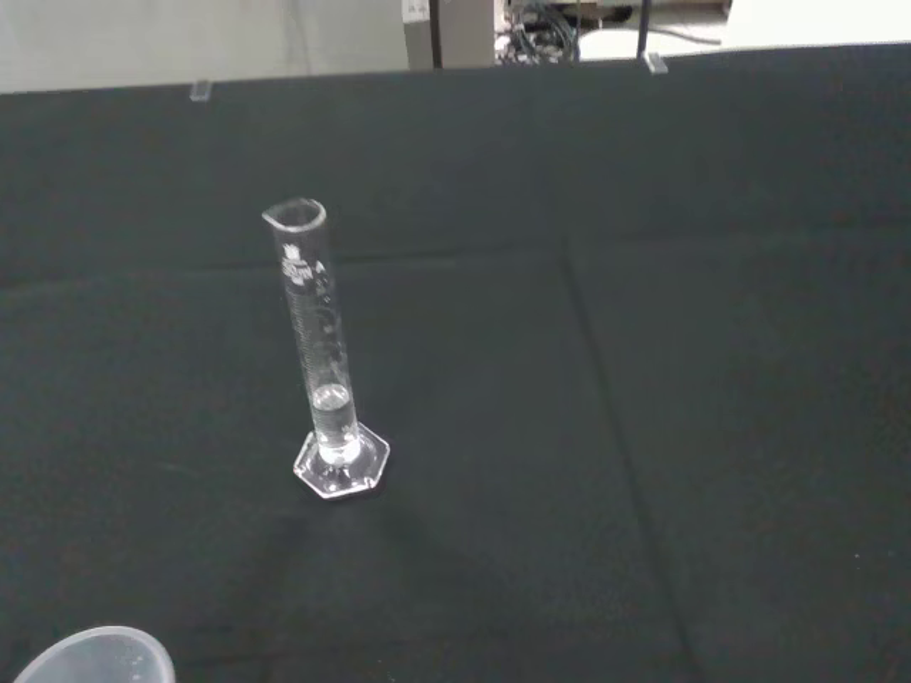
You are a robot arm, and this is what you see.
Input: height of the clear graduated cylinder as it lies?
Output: ~19.5 cm.
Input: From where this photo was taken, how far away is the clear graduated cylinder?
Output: ~42.6 cm.
